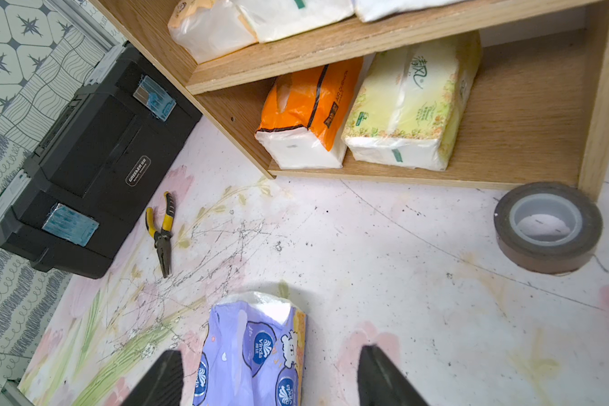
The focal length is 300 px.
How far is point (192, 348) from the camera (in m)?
0.37
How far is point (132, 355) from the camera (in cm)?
42.7
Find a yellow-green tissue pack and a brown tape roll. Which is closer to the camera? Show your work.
Yellow-green tissue pack: pixel (411, 99), depth ~ 27.1 cm
Brown tape roll: pixel (553, 254), depth ~ 20.0 cm
Depths: 20.0 < 27.1
Answer: brown tape roll
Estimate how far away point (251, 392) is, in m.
0.25
